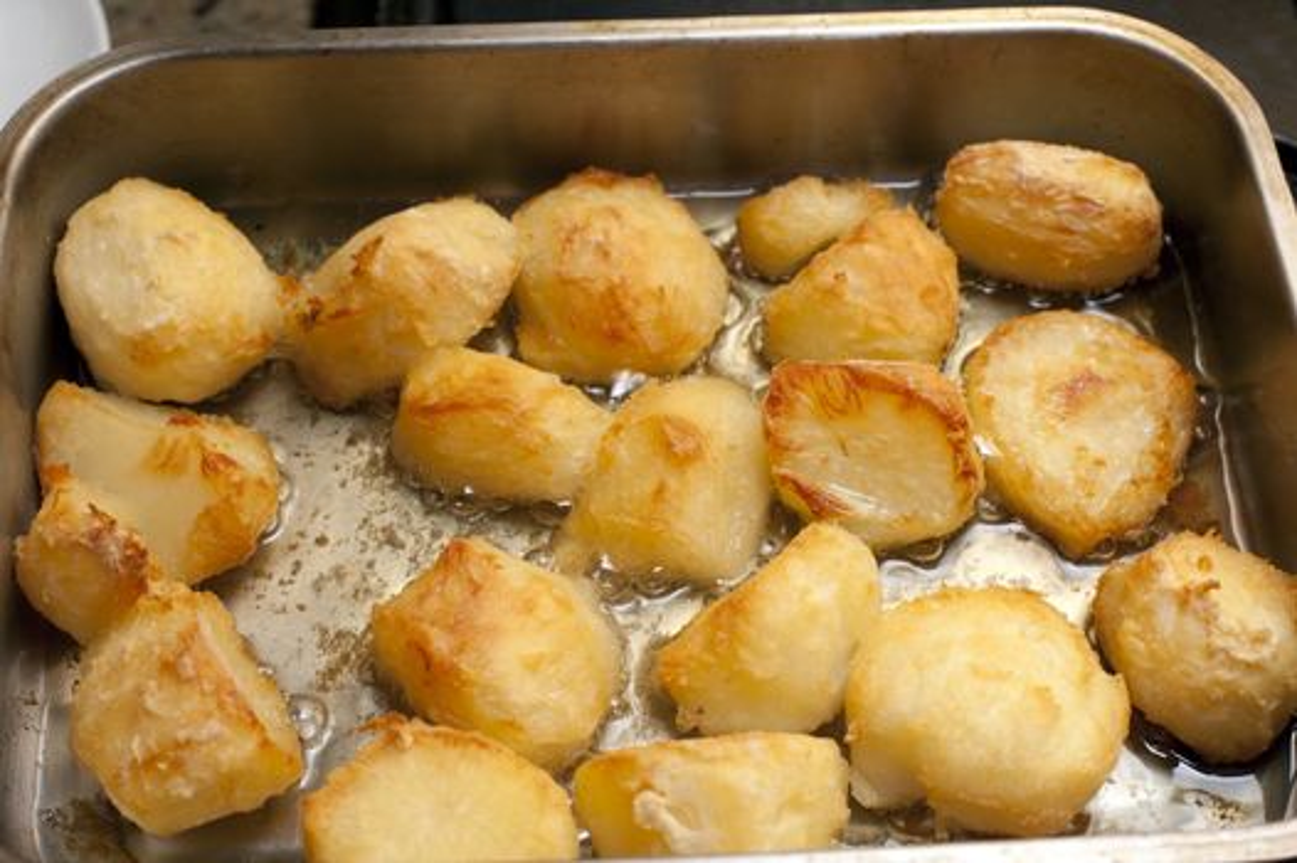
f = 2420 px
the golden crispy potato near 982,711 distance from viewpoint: 56 cm
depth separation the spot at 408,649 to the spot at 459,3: 16 cm
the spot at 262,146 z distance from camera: 69 cm
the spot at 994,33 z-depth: 68 cm
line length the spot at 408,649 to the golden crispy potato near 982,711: 14 cm
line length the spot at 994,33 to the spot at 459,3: 17 cm
